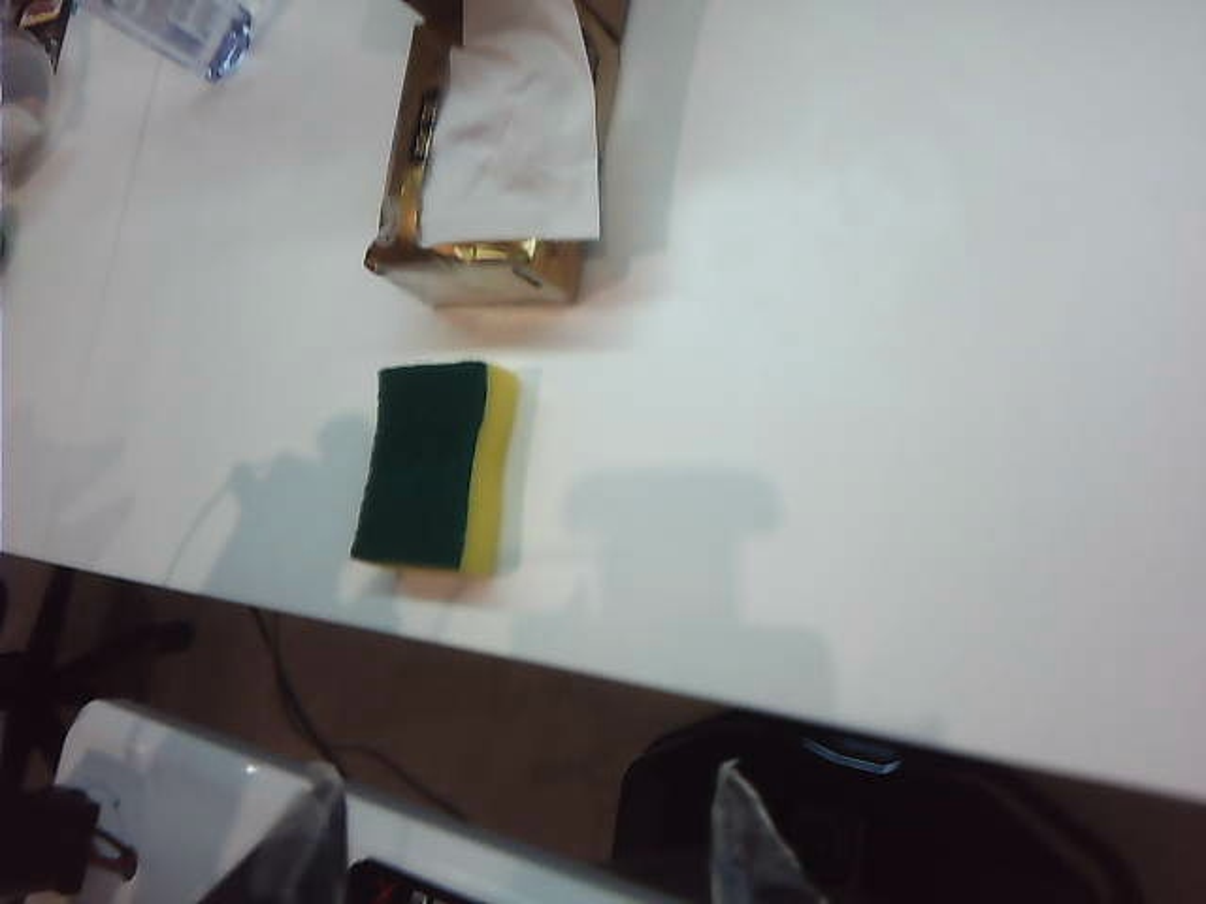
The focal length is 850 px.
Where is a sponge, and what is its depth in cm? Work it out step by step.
Pixel: (445, 415)
Opposite edges: (422, 565), (448, 363)
Apparent size = √((448 − 422)² + (565 − 363)²) = 204 px
Actual size ≈ 9.9 cm
Distance from the camera = focal length × actual size ÷ apparent size = 850 × 9.9 ÷ 204 = 41.2 cm
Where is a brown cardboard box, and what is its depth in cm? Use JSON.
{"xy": [534, 272], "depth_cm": 39.1}
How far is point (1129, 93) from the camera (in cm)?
31.0
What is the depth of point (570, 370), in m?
0.418
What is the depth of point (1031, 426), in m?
0.305
